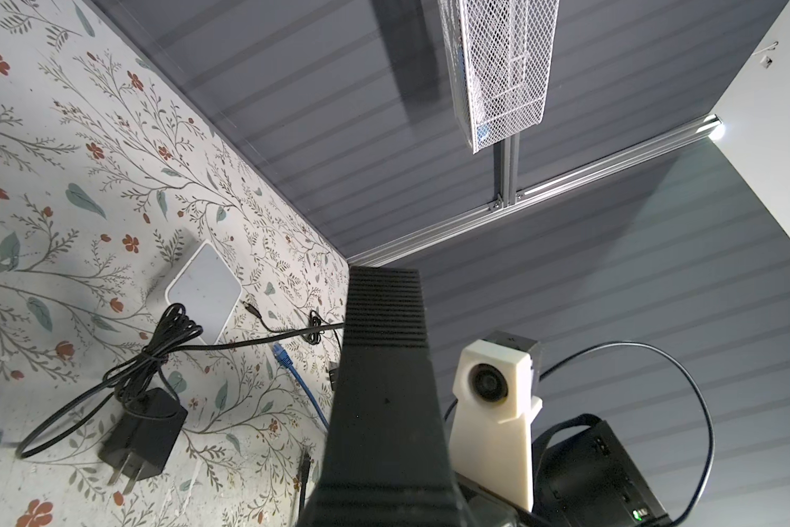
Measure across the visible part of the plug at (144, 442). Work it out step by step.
True size: about 4.2 cm
Edges: (117, 423), (167, 458)
Apparent size = sqrt((167 - 117)^2 + (458 - 423)^2) = 61 px
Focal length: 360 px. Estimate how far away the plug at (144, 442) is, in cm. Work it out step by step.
Depth = focal length * true size / apparent size = 360 * 4.2 / 61 = 24.8 cm
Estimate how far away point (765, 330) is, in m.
0.701
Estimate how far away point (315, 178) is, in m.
0.715
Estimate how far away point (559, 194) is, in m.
0.913
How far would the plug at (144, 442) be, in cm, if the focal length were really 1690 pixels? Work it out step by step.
Depth = focal length * true size / apparent size = 1690 * 4.2 / 61 = 116.4 cm
